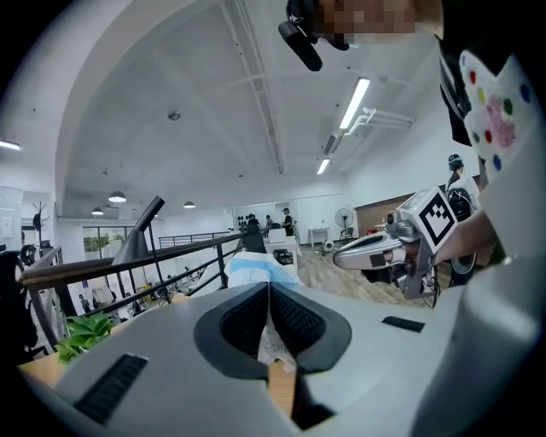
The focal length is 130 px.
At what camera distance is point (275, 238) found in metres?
2.424

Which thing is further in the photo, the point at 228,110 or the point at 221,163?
the point at 221,163

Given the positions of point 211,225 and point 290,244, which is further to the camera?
point 211,225

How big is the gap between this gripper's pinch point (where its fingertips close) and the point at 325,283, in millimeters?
2424

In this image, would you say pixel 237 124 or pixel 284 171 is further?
pixel 284 171

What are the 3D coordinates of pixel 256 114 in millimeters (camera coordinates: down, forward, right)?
(-2316, 2400, -309)

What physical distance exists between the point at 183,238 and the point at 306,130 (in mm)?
6577

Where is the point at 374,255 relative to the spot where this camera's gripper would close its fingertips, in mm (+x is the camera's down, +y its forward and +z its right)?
(0, 39, 141)

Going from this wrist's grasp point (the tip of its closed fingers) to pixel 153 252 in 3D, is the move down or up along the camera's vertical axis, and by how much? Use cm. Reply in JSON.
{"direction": "down", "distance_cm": 8.0}

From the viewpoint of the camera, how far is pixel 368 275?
0.589 feet

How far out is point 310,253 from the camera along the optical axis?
4.288m

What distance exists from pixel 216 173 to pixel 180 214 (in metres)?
2.770

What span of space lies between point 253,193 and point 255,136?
2.797m

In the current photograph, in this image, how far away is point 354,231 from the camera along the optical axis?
16.078 ft

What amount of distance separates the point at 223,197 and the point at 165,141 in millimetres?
3379

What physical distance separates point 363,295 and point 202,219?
609.4 centimetres

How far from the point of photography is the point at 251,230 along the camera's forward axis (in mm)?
2106

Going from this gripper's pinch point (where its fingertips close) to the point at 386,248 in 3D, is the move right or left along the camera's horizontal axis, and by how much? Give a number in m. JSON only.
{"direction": "right", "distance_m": 0.154}

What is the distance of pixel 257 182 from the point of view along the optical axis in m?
5.700

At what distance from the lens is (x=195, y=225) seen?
17.988 ft

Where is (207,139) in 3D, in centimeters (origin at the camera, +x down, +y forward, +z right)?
(-213.0, 294.5, -168.5)

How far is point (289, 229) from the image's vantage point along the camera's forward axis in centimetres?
490.1

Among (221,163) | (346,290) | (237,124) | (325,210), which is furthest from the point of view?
(325,210)

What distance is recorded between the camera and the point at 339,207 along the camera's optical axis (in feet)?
16.885

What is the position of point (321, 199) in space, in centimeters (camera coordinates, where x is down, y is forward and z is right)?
(-83.5, 536.1, 223.2)

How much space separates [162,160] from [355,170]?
687.0 cm

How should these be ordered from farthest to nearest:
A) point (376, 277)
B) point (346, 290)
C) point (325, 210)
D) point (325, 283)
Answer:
point (325, 210)
point (325, 283)
point (346, 290)
point (376, 277)
